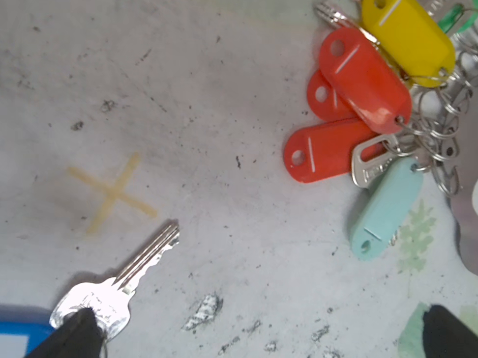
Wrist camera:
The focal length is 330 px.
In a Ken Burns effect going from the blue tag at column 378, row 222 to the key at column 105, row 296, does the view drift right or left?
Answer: left
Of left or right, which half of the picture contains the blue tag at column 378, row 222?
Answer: right
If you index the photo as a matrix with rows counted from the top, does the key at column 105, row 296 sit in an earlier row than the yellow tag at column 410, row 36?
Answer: no
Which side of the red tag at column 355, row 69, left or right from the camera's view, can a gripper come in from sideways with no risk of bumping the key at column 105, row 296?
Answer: right
